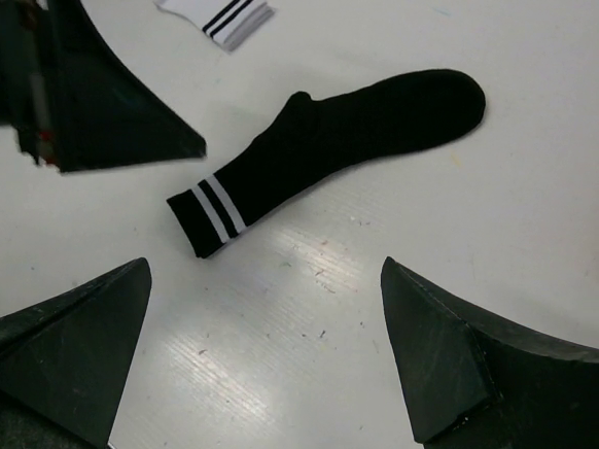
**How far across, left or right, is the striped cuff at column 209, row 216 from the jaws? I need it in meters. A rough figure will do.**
left 0.06

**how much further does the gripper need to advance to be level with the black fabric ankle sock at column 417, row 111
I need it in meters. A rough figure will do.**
0.23

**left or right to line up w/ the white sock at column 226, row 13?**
left

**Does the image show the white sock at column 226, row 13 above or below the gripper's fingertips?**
Above.

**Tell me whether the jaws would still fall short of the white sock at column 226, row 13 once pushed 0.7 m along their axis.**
No.

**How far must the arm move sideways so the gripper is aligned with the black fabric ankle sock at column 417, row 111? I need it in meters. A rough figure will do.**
right 0.13

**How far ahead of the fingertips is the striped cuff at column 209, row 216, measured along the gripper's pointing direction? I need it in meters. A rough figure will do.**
0.17

